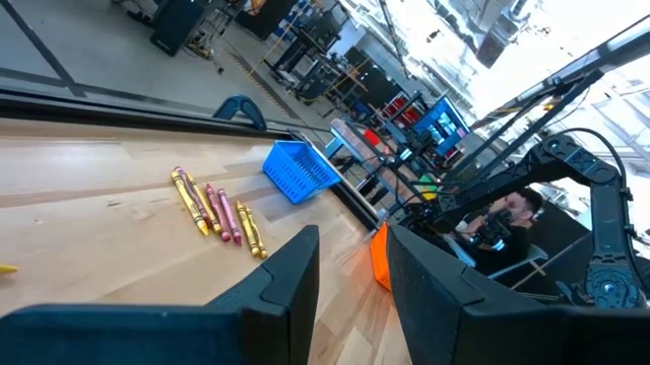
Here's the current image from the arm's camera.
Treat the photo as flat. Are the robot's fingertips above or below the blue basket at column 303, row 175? below
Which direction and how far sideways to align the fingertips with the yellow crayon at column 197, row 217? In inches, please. 5.9 inches left
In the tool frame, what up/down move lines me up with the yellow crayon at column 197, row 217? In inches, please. 3.9 inches down
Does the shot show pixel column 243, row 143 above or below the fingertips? above
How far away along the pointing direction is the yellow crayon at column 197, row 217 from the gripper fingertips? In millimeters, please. 224 millimeters
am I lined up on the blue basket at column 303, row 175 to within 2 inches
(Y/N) N
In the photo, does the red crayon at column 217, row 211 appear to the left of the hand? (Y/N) Y
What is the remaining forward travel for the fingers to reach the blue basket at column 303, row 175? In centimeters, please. 42.4 centimeters
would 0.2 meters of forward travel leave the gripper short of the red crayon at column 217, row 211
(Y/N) Y
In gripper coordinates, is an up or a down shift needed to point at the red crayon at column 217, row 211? down
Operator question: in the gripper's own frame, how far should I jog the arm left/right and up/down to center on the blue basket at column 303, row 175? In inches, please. 2.0 inches left, then 4.6 inches down
